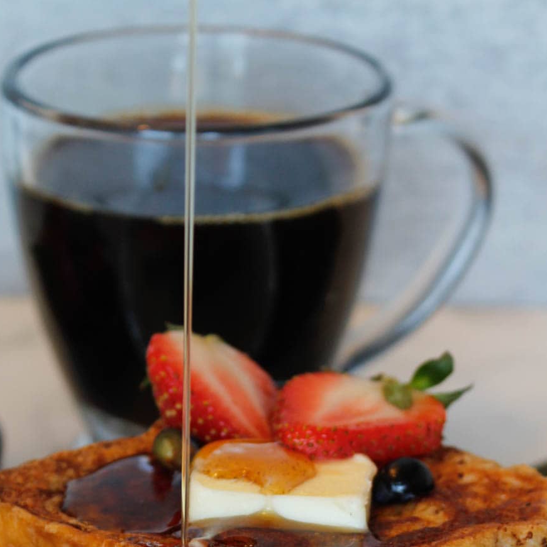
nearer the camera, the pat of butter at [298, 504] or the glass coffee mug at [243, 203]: pat of butter
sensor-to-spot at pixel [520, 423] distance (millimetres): 518
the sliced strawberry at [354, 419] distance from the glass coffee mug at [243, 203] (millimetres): 100
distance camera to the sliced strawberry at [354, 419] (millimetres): 347
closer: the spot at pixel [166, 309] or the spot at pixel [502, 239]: spot at pixel [166, 309]
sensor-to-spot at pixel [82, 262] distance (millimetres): 440
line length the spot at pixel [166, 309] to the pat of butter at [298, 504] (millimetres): 127
